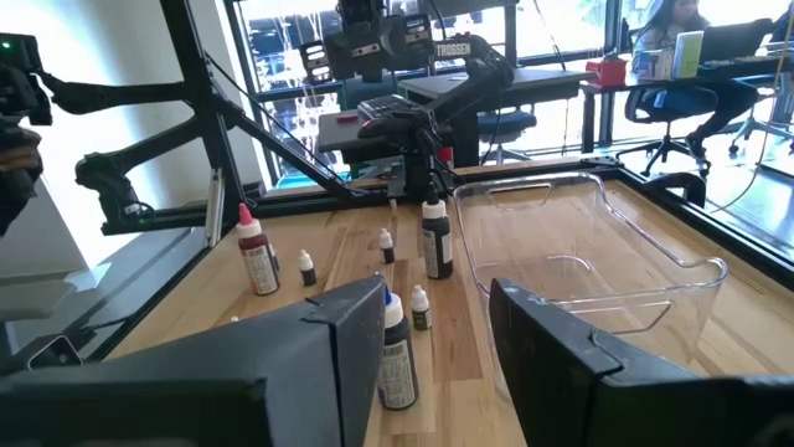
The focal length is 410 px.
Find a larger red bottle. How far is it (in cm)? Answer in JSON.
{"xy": [254, 246], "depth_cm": 49.3}
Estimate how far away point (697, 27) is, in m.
2.211
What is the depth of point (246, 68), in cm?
343.4
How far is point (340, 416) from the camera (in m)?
0.064
